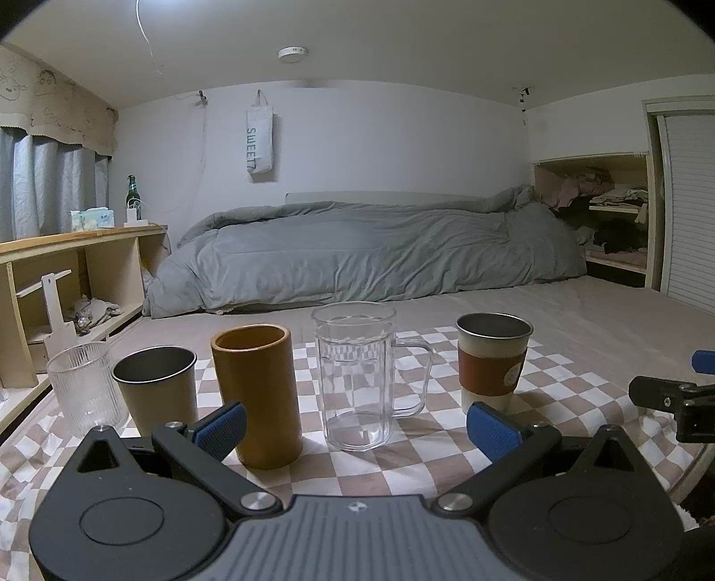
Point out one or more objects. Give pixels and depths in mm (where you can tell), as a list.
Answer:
- checkered cloth (402, 465): 283 mm
- clear handled mug (358, 376)
- brown sleeve (492, 364): 308 mm
- orange-brown tumbler (257, 393): 258 mm
- ribbed glass (85, 385)
- grey metal cup (157, 389): 231 mm

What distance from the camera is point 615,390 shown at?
0.352 m

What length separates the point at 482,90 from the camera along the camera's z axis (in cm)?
131.3

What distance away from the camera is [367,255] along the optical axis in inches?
46.68

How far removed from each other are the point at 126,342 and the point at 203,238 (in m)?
0.529

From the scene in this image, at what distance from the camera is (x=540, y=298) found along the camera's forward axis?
43.06 inches

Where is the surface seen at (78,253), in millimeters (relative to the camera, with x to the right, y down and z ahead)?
(-1048, -270, 904)

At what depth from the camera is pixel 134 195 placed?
1185 mm

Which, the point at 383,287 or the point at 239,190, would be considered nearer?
the point at 383,287

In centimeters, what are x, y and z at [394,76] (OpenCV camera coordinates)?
(17.9, -117.5, 124.1)

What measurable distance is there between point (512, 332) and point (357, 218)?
1115 mm

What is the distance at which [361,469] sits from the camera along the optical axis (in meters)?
0.280

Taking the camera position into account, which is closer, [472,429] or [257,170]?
[472,429]

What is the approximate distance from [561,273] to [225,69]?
1723 millimetres

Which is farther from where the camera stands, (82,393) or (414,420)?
(414,420)

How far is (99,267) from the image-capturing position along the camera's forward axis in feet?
3.210

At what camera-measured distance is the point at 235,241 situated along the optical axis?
112.8cm

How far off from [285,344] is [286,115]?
1.434m
